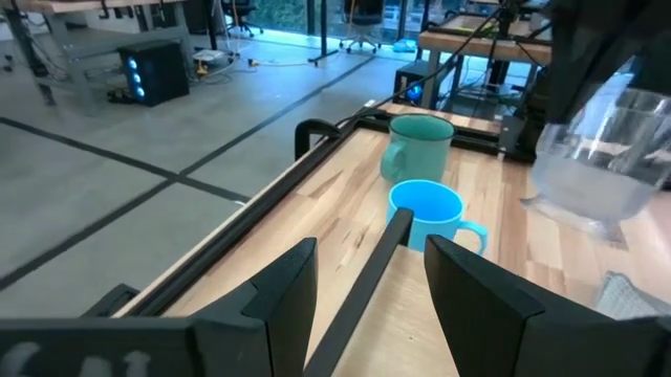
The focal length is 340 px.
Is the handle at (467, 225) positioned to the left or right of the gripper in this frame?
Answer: right
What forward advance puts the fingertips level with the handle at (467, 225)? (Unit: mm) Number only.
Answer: 249
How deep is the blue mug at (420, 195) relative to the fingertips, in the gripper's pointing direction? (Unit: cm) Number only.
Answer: 30.9
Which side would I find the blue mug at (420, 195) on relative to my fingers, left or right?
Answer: right
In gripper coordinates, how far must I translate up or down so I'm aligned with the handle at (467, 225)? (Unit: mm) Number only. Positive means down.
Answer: 110
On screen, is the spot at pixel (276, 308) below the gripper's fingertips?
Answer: yes
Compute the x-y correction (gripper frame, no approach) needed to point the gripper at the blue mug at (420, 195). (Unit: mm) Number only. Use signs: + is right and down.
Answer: [93, 96]
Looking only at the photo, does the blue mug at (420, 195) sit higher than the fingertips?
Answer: yes
